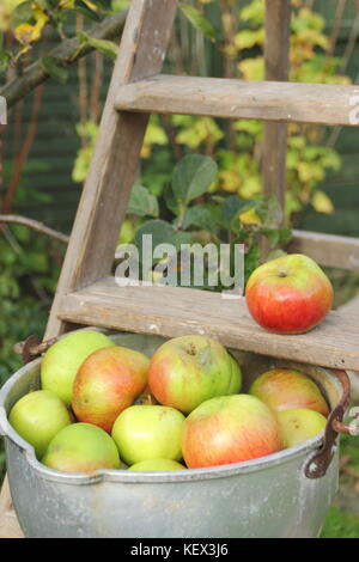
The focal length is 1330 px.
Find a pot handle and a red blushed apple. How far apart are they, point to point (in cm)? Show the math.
Pot handle: at (333, 431), depth ≈ 109.3 cm
Red blushed apple: at (230, 432), depth ≈ 108.6 cm
Offset in the image plane ≈ 8.5 cm
Depth offset = 109.3 - 108.6 = 0.7 cm
Distance = √(offset in the image plane² + depth offset²) = √(8.5² + 0.7²) = 8.5 cm
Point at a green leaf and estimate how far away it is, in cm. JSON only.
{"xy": [160, 234], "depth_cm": 151.0}
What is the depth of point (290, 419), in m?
1.16
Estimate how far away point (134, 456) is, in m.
1.13
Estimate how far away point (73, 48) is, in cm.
165.5
